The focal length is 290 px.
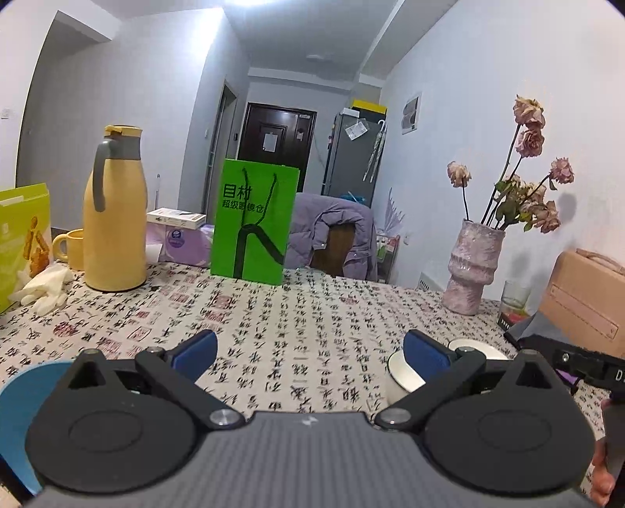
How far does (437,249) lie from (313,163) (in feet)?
12.059

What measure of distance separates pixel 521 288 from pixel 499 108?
943 millimetres

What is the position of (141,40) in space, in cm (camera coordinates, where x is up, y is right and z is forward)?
(242.7, -186.8, 211.8)

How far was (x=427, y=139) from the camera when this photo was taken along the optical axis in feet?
6.211

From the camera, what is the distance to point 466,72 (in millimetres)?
1322

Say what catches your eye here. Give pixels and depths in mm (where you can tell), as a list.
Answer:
- yellow mug (70, 248): 499 mm
- yellow thermos (115, 223): 444 mm
- blue bowl (24, 406)
- tan case (586, 297)
- green paper bag (252, 227): 652 mm
- glass (516, 297)

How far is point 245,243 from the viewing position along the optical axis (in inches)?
26.01

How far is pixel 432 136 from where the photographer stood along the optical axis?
5.970ft

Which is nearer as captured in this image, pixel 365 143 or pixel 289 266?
pixel 289 266

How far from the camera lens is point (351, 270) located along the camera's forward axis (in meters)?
1.351

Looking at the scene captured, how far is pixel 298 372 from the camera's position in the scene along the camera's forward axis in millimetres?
388

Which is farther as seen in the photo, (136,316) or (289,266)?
(289,266)

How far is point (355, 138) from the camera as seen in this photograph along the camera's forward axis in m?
3.057

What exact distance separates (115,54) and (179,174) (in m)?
1.813

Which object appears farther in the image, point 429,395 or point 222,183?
point 222,183

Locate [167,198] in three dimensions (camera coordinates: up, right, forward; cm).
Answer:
(61.9, -144.6, 265.6)

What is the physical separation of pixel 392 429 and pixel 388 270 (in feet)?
7.666

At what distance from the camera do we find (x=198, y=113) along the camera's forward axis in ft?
8.607
